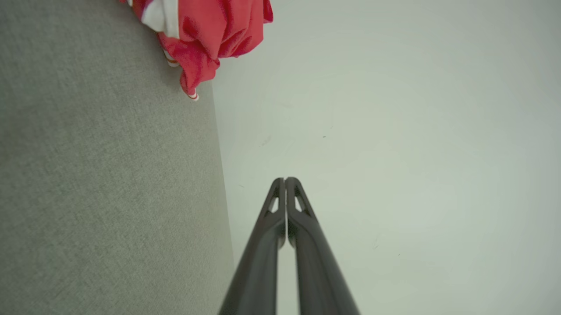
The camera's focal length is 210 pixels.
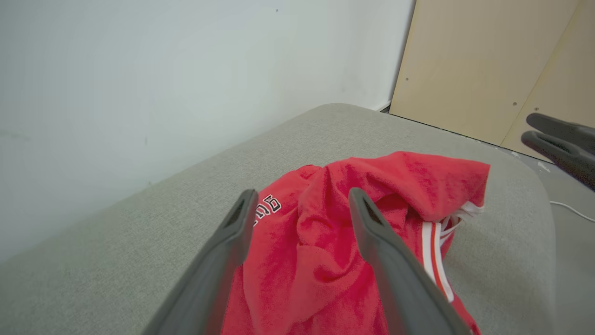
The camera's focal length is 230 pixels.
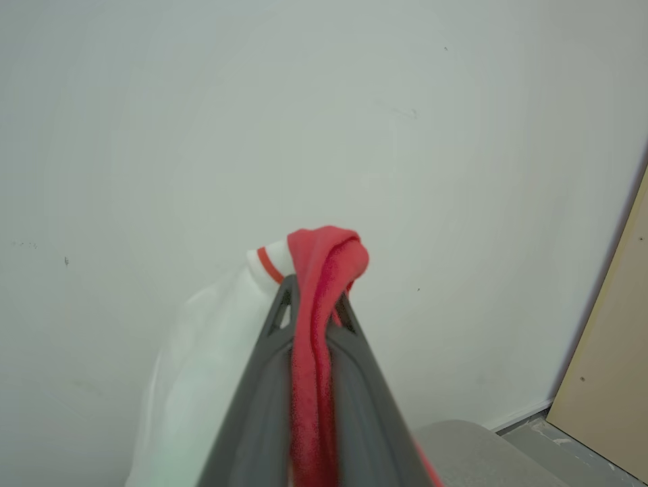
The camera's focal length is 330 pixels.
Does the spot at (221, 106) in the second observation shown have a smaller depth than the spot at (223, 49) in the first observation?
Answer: no
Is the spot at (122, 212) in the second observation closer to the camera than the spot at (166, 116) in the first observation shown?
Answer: no
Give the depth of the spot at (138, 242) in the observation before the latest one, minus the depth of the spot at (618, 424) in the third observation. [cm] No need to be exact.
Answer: -81cm
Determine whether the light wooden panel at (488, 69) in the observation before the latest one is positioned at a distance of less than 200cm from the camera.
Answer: yes
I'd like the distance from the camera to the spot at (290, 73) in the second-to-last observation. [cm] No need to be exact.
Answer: 68cm
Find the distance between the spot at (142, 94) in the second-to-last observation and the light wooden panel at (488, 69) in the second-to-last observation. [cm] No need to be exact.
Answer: 132cm
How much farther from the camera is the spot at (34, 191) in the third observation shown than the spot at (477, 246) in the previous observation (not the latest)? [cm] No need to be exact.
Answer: 6cm
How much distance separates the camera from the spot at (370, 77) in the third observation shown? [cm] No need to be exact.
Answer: 50cm
